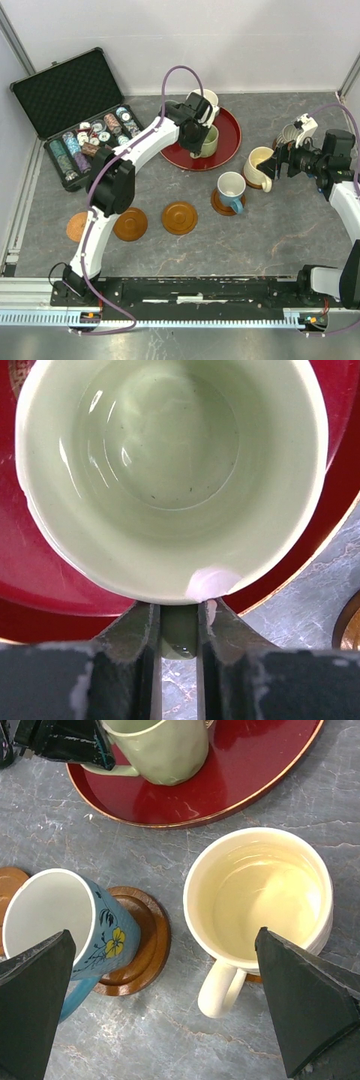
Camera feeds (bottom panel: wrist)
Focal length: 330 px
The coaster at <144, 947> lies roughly 0.166 metres from the fingertips.
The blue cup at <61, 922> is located 0.156 metres from the end effector's fingertips.
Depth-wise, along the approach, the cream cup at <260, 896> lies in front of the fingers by 0.095 metres.
